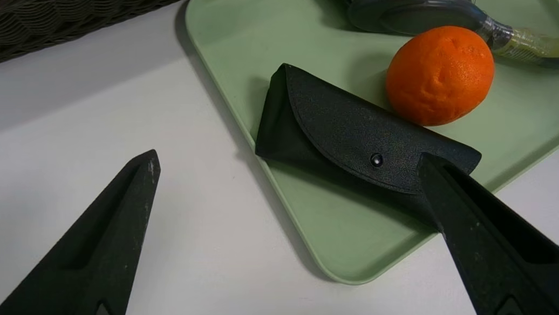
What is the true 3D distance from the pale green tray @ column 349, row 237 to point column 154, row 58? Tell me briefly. Around 211 millimetres, point to point.
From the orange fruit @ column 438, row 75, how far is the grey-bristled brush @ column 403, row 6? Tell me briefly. I'd say 81 millimetres.
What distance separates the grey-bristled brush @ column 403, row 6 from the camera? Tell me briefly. 300 millimetres or so.
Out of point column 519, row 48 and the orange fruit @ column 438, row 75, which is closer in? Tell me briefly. The orange fruit @ column 438, row 75 is nearer the lens.
